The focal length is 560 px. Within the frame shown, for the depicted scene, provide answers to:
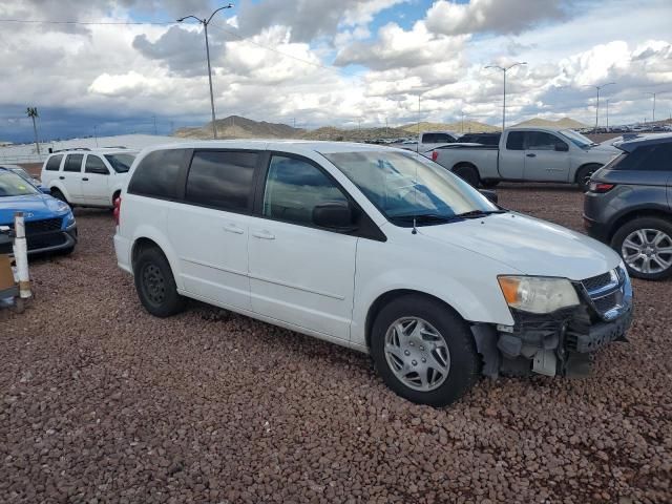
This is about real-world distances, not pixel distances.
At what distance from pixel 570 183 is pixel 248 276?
515 inches

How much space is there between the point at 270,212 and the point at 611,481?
9.54ft

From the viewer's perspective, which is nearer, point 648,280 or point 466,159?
point 648,280

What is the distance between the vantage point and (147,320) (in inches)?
221

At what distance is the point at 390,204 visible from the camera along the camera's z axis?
4.05 meters

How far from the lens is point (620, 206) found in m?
6.68

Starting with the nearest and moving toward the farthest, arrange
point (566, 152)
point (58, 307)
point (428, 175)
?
point (428, 175) < point (58, 307) < point (566, 152)

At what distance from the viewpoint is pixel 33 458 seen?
3219mm

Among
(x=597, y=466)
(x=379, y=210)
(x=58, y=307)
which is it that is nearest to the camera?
(x=597, y=466)

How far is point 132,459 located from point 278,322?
1.61m

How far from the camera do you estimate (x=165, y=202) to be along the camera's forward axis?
536 centimetres

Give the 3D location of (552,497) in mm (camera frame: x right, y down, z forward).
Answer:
(1096, 1239, 2836)

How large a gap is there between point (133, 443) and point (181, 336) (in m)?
1.84

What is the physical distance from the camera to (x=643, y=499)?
2797mm

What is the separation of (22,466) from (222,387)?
52.9 inches

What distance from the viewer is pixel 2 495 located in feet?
9.50

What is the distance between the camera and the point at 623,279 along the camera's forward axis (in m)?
3.97

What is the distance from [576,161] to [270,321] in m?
13.0

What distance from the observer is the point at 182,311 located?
224 inches

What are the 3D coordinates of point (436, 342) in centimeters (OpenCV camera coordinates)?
(64, 58, 356)

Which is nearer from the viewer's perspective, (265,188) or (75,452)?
(75,452)

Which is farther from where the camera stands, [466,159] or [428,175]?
[466,159]

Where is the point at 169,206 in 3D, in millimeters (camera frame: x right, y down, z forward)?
(-1567, -430, 5285)
